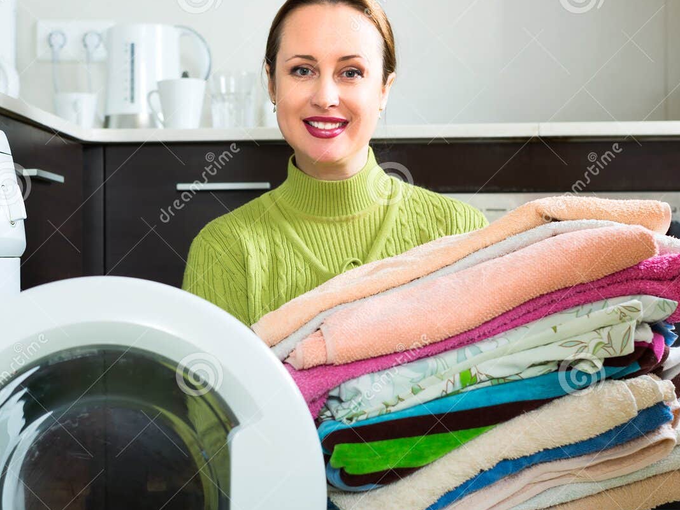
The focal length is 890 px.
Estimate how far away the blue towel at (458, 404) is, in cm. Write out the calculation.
Endpoints: (318, 434), (638, 367)
True size ≈ 27.5 cm
Size in pixels = √((638 - 318)² + (434 - 367)²) = 327 px
Distance = focal length · true size / size in pixels = 890 · 27.5 / 327 = 74.8 cm
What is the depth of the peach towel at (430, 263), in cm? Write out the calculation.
Endpoints: (254, 323), (662, 202)
True size ≈ 39.1 cm
Size in pixels = √((662 - 254)² + (323 - 202)²) = 426 px
Distance = focal length · true size / size in pixels = 890 · 39.1 / 426 = 81.7 cm
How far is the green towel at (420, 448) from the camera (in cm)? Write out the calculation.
Endpoints: (333, 449), (488, 430)
True size ≈ 13.3 cm
Size in pixels = √((488 - 333)² + (449 - 430)²) = 156 px
Distance = focal length · true size / size in pixels = 890 · 13.3 / 156 = 75.9 cm
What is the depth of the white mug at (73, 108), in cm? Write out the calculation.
Endpoints: (54, 108), (98, 108)
True size ≈ 11.4 cm
Size in pixels = 98 - 54 = 44 px
Distance = focal length · true size / size in pixels = 890 · 11.4 / 44 = 230.6 cm
